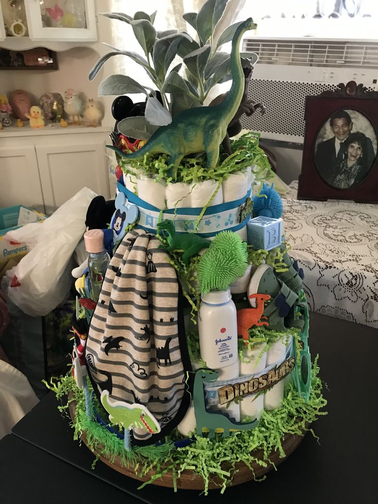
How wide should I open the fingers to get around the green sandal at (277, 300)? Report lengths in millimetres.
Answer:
53 mm
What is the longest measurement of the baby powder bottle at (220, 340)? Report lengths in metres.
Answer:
0.151 m
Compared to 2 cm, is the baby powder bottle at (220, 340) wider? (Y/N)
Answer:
Y
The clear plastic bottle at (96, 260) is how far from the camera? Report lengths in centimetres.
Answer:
83.4 cm
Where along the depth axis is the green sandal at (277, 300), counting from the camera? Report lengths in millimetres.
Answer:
790 mm
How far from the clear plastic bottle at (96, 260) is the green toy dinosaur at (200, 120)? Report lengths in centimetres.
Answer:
23.3 cm
